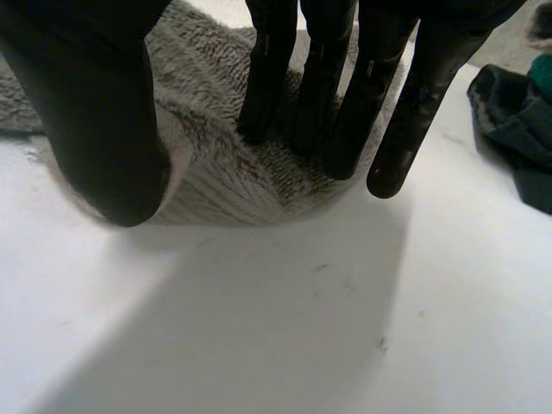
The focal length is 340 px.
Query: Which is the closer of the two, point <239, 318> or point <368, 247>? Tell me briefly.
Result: Should be point <239, 318>.
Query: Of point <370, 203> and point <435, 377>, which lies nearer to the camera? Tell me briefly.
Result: Point <435, 377> is closer.
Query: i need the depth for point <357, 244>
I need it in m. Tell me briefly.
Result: Point <357, 244> sits about 0.148 m away.
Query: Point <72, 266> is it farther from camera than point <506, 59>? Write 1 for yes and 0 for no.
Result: 0
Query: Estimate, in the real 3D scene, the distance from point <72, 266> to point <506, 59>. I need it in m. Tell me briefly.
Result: Estimated: 0.664 m.
